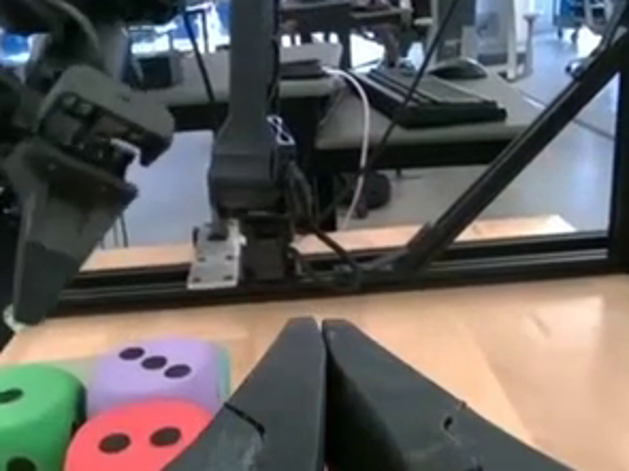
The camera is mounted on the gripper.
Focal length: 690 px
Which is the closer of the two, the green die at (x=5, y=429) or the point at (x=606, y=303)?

The green die at (x=5, y=429).

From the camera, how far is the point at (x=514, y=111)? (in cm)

Close to 108.0 cm.

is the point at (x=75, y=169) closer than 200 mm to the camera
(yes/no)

no

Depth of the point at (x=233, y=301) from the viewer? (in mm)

It's roughly 695 mm from the lens.

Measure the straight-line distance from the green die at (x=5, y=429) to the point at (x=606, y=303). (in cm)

About 52.5 cm, straight-line.

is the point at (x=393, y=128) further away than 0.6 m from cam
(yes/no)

yes

